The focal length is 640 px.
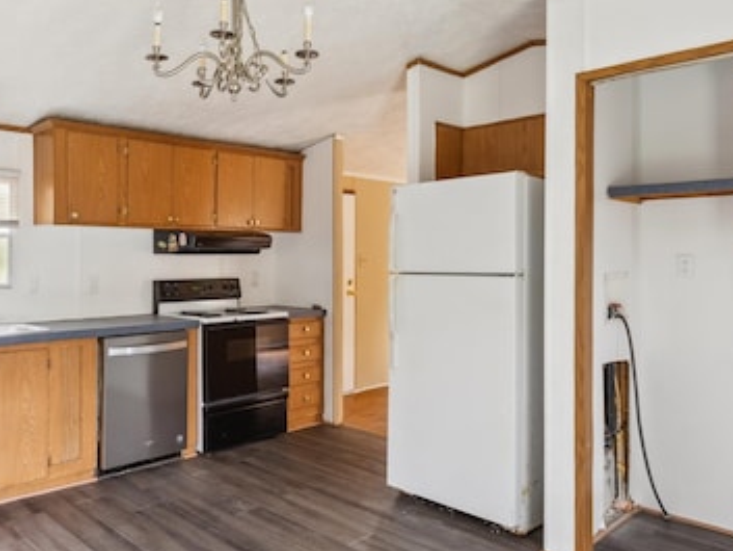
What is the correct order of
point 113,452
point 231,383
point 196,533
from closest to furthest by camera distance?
point 196,533
point 113,452
point 231,383

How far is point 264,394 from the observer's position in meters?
4.73

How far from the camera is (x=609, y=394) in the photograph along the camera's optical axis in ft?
11.8

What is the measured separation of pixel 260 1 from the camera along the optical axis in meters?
3.07

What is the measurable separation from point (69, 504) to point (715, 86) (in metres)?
4.06

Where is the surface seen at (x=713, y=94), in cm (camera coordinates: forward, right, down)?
(359, 173, -92)

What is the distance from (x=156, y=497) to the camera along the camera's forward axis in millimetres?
3514

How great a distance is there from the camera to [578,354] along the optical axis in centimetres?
308

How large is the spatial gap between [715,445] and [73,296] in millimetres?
3852

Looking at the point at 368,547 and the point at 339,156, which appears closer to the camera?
the point at 368,547

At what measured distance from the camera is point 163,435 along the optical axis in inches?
159

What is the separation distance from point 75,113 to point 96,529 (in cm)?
246

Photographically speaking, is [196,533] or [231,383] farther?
[231,383]

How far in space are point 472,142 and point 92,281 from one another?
107 inches

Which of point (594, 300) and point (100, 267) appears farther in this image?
point (100, 267)

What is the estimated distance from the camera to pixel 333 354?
522cm

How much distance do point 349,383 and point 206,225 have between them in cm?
257

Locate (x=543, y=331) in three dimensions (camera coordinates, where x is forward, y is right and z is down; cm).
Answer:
(352, 89, 29)

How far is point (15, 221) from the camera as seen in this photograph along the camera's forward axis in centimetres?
378

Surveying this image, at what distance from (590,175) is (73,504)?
10.3 feet

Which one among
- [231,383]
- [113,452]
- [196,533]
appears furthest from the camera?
[231,383]

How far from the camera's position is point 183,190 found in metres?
4.49

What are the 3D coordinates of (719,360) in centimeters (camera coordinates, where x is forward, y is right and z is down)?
(358, 175, 43)
